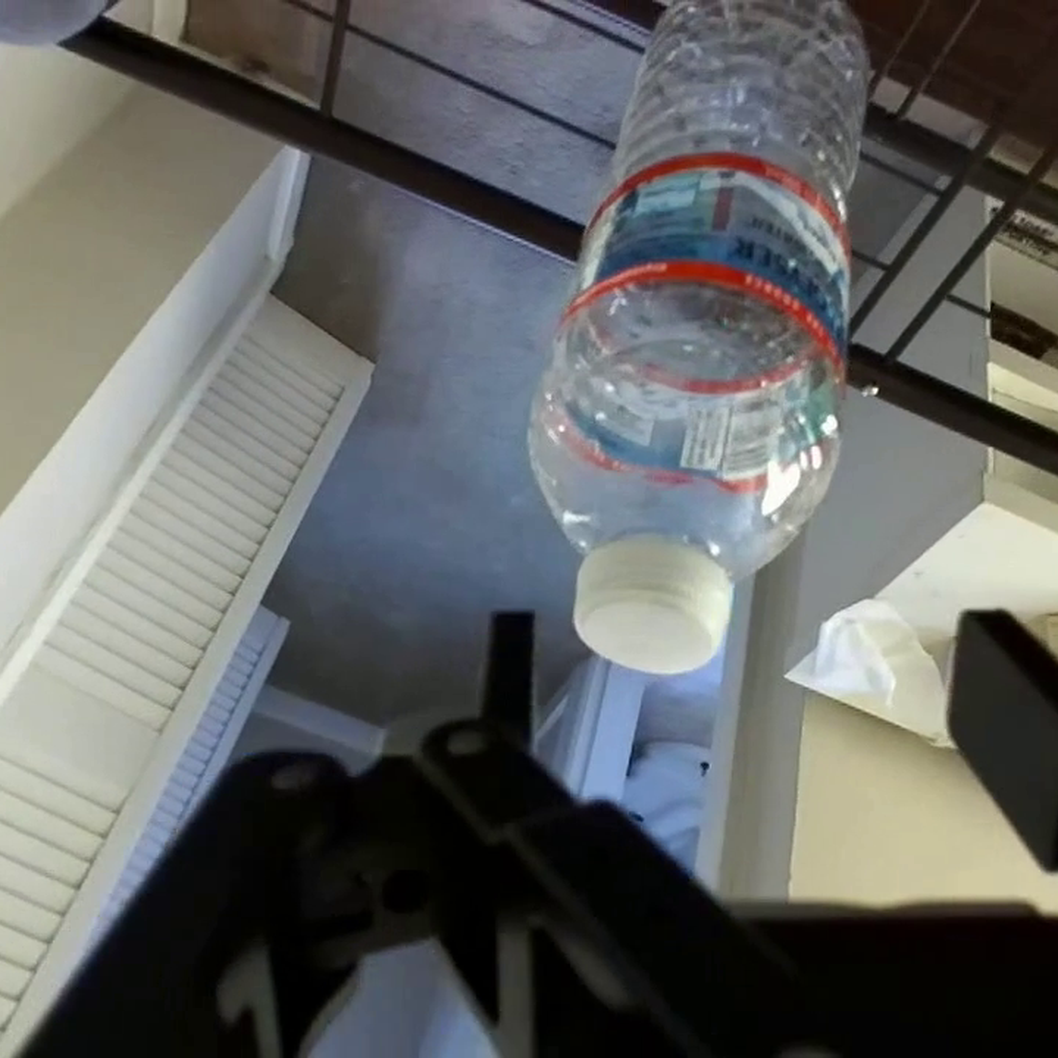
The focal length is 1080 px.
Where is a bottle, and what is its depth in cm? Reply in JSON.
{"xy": [716, 324], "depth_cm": 20.2}
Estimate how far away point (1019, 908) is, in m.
0.097
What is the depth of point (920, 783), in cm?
132.5
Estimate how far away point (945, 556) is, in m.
1.087
